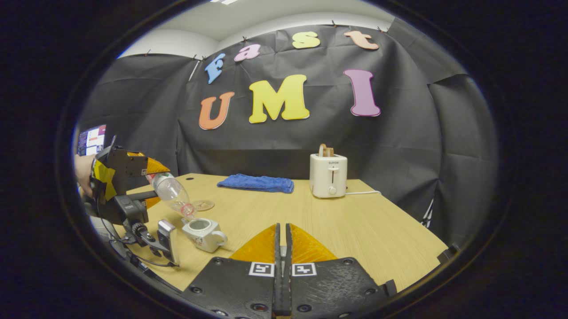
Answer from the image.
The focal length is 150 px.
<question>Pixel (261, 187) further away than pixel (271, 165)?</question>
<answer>No.</answer>
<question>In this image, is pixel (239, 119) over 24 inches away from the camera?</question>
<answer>Yes.</answer>
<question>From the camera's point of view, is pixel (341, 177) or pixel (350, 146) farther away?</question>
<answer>Pixel (350, 146).</answer>
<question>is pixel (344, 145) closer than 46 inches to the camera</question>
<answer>Yes.</answer>
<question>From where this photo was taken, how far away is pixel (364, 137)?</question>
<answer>23.5 inches.</answer>
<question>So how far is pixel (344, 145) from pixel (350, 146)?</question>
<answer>1.3 inches.</answer>
